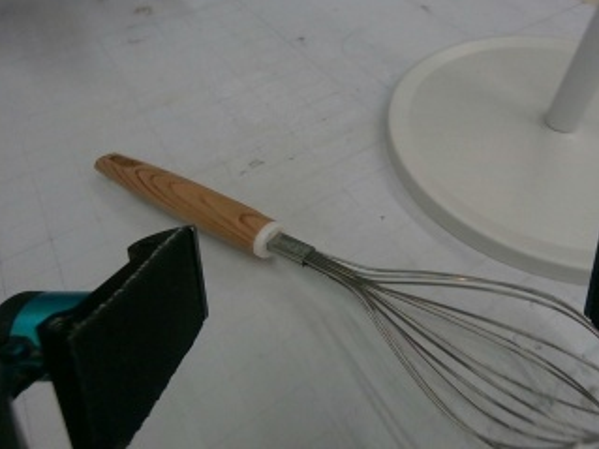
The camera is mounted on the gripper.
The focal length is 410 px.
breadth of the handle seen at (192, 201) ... 2 centimeters
